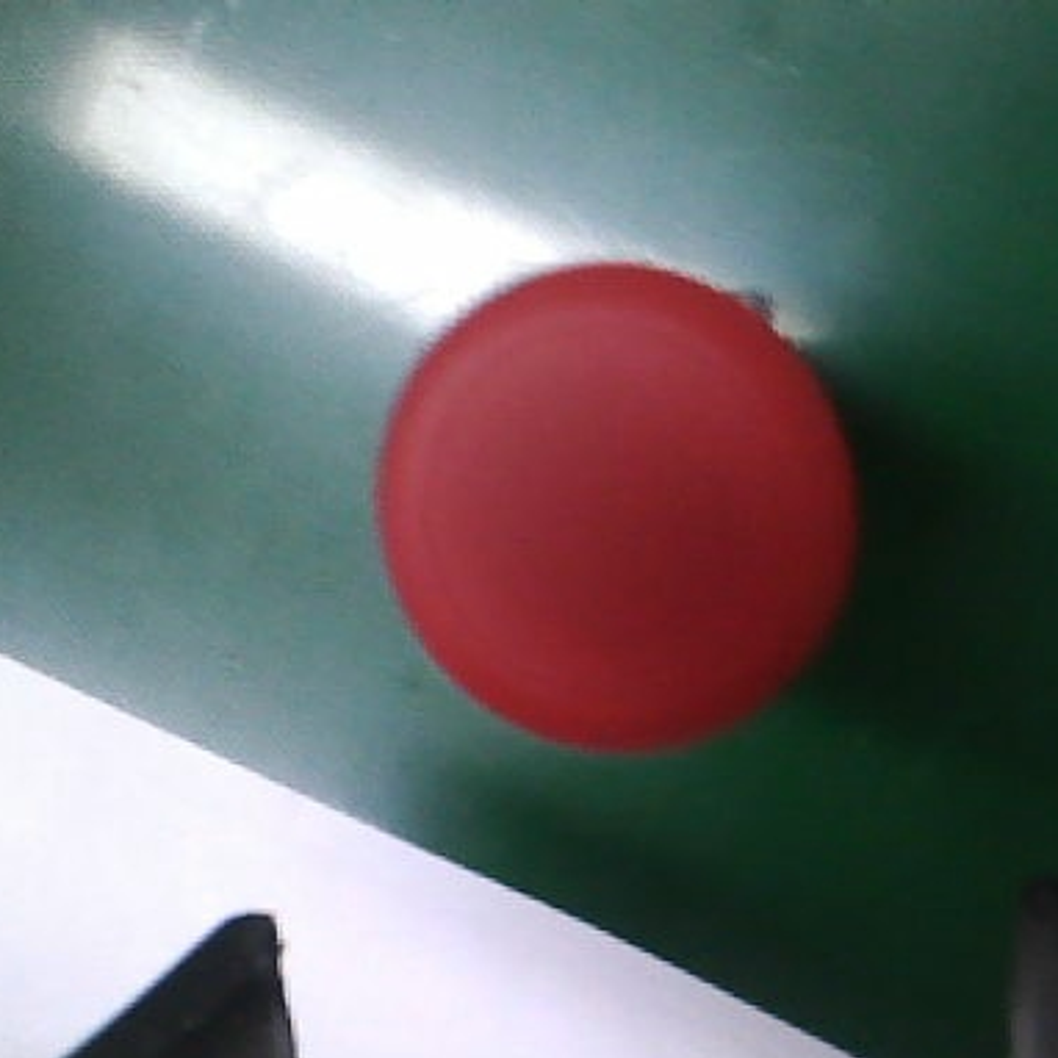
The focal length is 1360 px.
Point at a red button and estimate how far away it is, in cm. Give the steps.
Pixel: (619, 483)
Edge pixels: (510, 293), (725, 724)
Size in pixels = √((725 - 510)² + (724 - 293)²) = 482 px
Actual size ≈ 4.0 cm
Depth = focal length × actual size / size in pixels = 1360 × 4.0 / 482 = 11.3 cm
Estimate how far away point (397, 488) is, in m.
0.12
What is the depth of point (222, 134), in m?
0.18
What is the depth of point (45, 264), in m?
0.18
